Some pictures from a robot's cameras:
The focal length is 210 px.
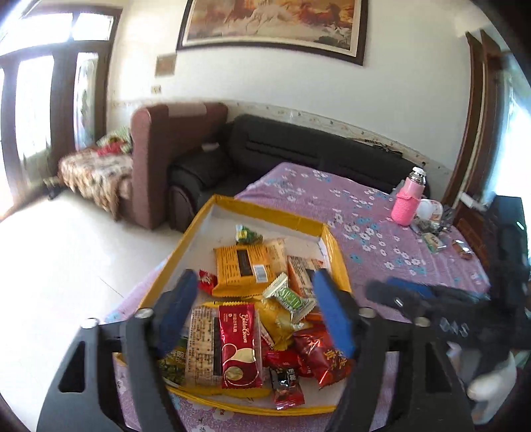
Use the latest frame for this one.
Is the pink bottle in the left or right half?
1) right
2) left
1
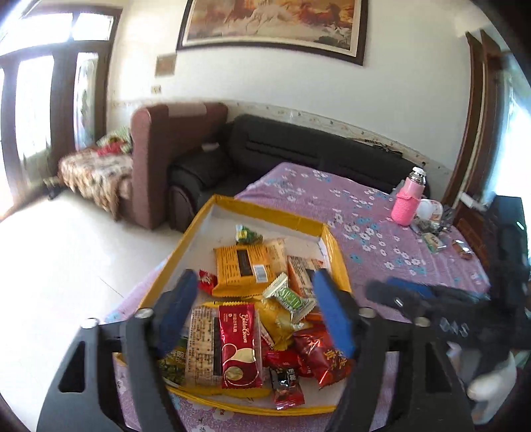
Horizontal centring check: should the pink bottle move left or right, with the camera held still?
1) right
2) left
2
